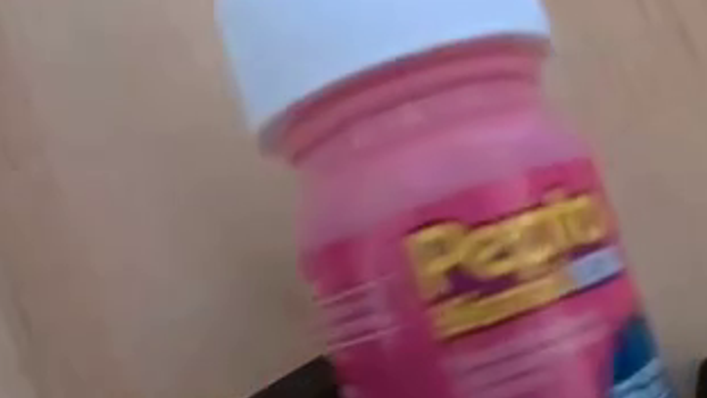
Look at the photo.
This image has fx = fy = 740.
Prompt: Please report the distance between the lens and the point at (x=448, y=98).
Response: About 3.0 inches from the camera.

Prompt: The point at (x=233, y=14) and the point at (x=164, y=353): which is further from the camera?
Response: The point at (x=164, y=353) is more distant.

Prompt: depth of the point at (x=292, y=242)
Response: The camera is 4.3 inches from the point at (x=292, y=242).

Prompt: is the point at (x=653, y=128) closer than 1.9 inches to the camera
Return a boolean.
Response: false

Prompt: What distance separates the point at (x=539, y=35) from the camera?
Response: Depth: 3.2 inches.

Prompt: What's the depth to the point at (x=687, y=376)?
Response: 3.8 inches.

